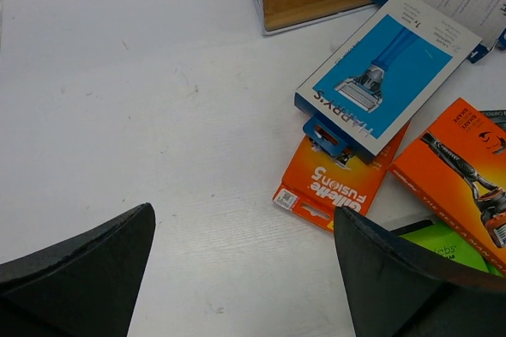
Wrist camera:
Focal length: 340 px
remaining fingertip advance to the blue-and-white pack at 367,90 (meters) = 0.220
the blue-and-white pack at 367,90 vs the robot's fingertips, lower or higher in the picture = higher
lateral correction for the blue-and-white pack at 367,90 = right
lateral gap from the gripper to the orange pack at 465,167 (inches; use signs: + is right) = 7.8
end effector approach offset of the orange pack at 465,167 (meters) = 0.123
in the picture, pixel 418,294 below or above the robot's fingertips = below
